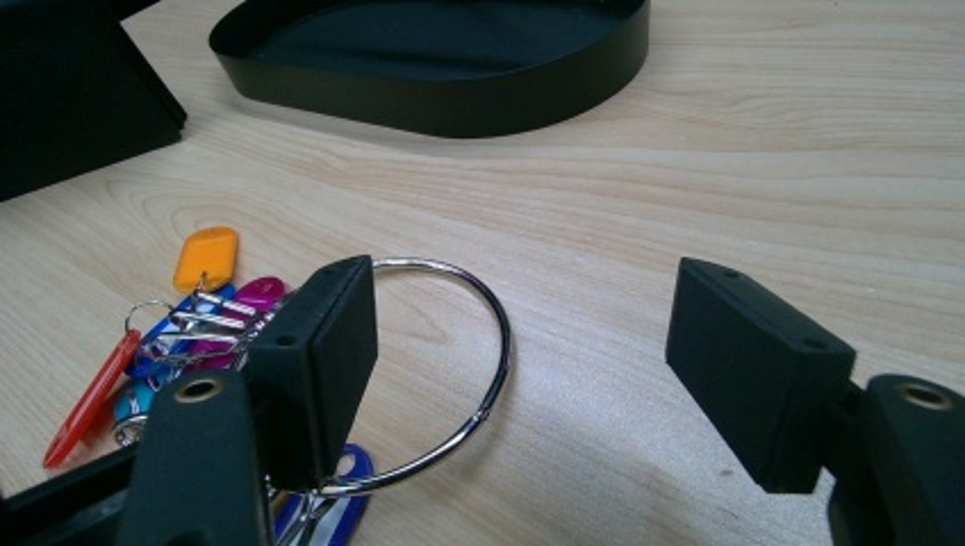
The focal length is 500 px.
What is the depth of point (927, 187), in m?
0.159
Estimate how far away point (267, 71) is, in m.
0.279
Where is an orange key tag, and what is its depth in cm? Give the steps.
Location: (210, 251)
Edge pixels: (180, 260), (235, 260)
Size in pixels = 235 - 180 = 55 px
Actual size: about 2.3 cm
Distance from the camera = focal length * actual size / size in pixels = 500 * 2.3 / 55 = 20.9 cm
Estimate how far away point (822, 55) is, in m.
0.220
